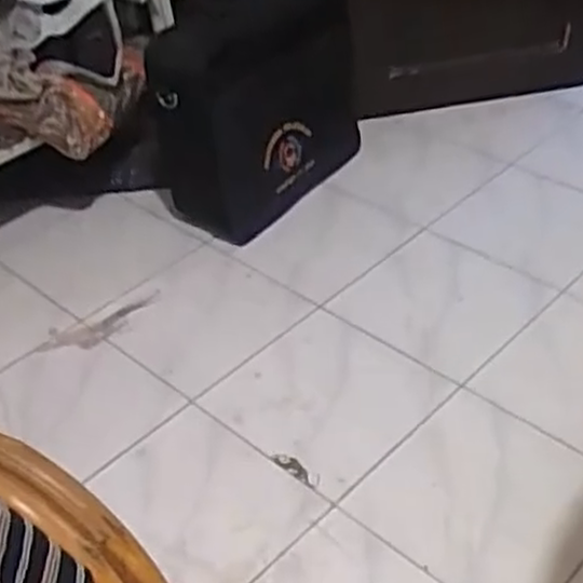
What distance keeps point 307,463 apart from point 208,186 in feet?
2.586

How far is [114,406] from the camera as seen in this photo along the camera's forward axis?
4.287ft

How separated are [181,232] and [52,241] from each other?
0.285m

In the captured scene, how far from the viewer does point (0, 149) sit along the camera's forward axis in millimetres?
1580

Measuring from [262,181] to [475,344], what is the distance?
64.4 centimetres

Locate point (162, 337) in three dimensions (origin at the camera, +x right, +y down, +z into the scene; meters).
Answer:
(-0.227, 0.082, 1.426)

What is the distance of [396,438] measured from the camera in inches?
46.12

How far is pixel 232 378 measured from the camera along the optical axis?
1.303 m

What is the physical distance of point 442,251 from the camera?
1.519 meters

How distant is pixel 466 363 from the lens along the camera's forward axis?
4.309 ft

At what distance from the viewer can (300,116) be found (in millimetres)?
1775

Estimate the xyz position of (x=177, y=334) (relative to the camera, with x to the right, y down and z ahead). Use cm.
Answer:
(-20.1, 7.7, 142.8)

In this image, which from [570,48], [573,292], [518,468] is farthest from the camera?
[570,48]

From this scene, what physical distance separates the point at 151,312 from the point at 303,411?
0.402 meters

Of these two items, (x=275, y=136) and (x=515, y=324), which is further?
(x=275, y=136)

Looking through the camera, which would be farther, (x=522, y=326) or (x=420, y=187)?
(x=420, y=187)

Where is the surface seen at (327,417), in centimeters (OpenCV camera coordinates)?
(5.5, 19.2, 122.0)

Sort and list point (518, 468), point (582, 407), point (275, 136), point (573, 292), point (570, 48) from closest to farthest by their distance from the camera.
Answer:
1. point (518, 468)
2. point (582, 407)
3. point (573, 292)
4. point (275, 136)
5. point (570, 48)

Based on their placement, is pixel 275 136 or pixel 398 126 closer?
pixel 275 136

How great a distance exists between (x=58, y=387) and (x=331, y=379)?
46.3cm

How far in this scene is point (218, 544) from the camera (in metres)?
1.059

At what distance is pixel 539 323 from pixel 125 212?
0.905 metres

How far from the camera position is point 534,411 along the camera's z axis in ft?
4.166
